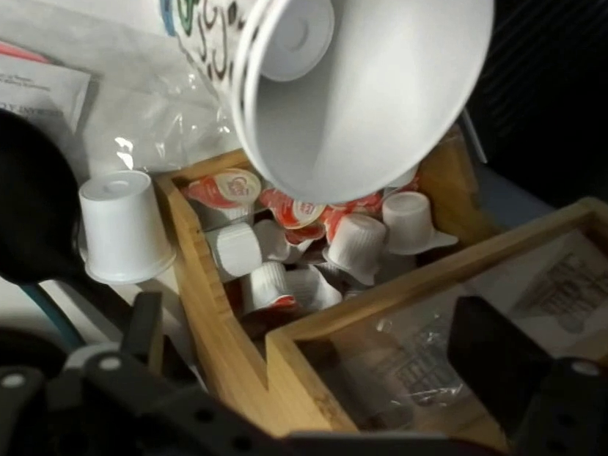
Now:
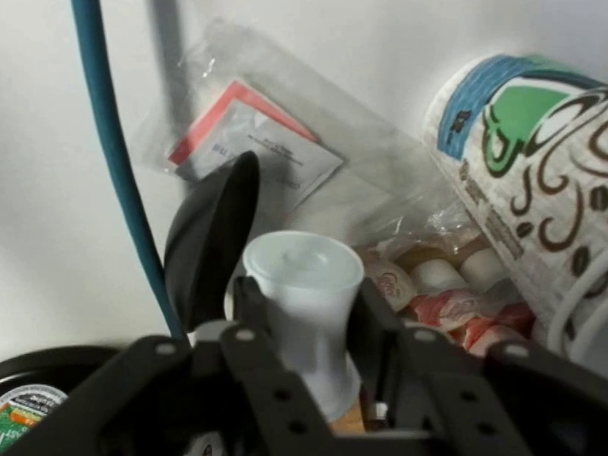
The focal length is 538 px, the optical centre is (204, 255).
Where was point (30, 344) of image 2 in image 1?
out of view
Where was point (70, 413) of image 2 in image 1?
on the gripper
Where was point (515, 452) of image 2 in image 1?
on the gripper
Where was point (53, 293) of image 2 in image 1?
out of view
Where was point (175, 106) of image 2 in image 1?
out of view
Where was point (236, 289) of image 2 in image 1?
moved
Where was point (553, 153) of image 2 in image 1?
out of view
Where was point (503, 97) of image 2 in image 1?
out of view
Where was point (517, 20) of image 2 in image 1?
out of view
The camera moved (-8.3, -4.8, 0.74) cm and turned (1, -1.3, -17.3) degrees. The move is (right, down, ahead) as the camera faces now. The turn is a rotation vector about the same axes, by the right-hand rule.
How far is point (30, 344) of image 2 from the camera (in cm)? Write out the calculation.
Match in image 1: out of view, so can't triangulate
Estimated depth: about 29.3 cm
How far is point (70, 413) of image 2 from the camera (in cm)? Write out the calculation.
Match in image 1: it moves with the camera, so can't triangulate
Estimated depth: about 9.8 cm
